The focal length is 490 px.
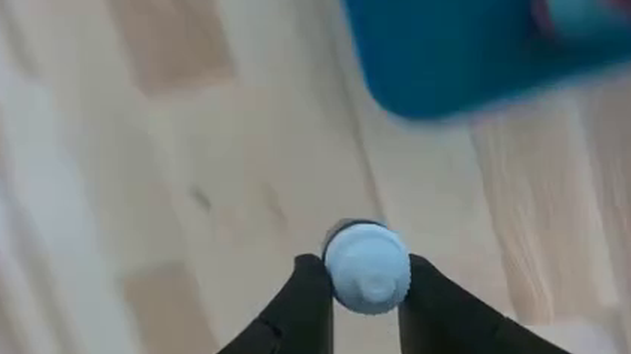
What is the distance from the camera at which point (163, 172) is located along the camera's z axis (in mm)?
222

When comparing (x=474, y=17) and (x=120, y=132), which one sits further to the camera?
(x=120, y=132)

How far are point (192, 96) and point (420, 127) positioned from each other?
0.10 m

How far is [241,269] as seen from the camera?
0.23 meters

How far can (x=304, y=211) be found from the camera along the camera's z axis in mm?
217

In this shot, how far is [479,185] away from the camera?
0.677ft

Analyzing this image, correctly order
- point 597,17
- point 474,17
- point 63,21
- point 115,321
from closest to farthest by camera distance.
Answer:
point 597,17 < point 474,17 < point 63,21 < point 115,321

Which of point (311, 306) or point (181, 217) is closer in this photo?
point (311, 306)

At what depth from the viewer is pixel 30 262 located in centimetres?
23.7

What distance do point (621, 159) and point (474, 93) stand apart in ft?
0.22

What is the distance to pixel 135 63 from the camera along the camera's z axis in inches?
8.49

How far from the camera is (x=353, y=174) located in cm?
21.2

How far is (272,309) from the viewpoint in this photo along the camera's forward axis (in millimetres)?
78

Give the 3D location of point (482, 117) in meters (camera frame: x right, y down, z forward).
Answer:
(0.069, -0.025, 0.202)

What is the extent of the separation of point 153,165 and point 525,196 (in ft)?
0.54

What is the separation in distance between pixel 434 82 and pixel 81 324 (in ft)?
0.67

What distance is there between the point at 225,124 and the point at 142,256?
0.248 feet

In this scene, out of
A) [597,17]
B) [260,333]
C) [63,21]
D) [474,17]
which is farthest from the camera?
[63,21]

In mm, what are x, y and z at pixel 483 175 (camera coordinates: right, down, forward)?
(71, -1, 205)

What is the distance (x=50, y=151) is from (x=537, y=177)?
0.721ft

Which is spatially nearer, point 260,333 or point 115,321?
point 260,333

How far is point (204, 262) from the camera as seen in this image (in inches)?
8.91

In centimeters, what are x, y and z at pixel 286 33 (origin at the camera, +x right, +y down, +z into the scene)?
(-1.2, -6.0, 20.6)
